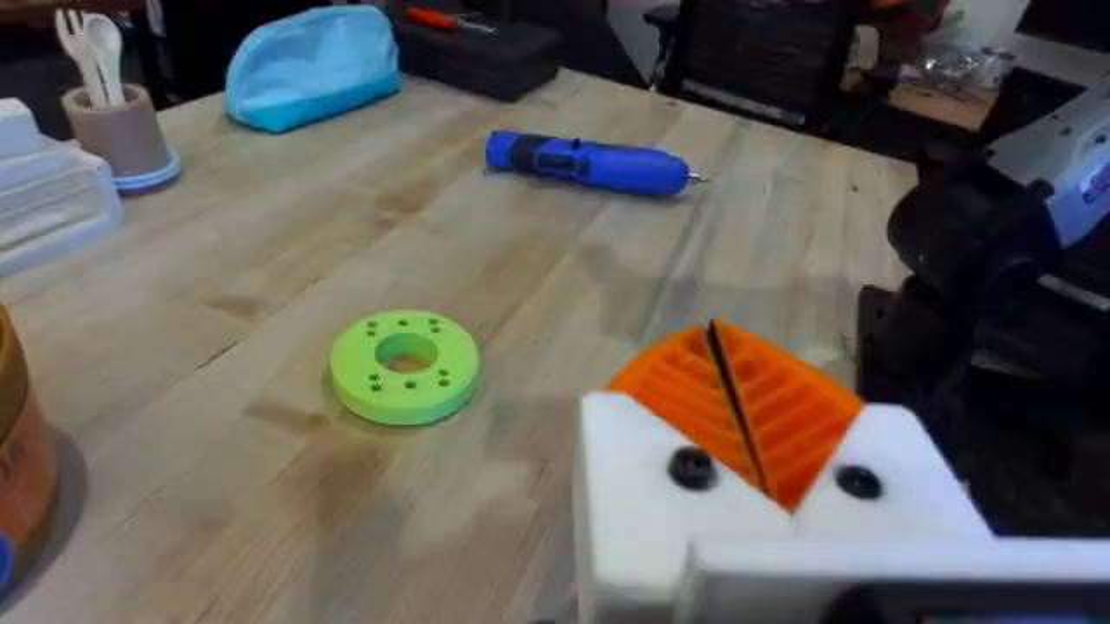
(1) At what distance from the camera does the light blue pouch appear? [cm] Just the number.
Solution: 67
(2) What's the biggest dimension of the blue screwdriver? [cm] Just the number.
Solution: 24
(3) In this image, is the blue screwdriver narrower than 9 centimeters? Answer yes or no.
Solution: Yes.
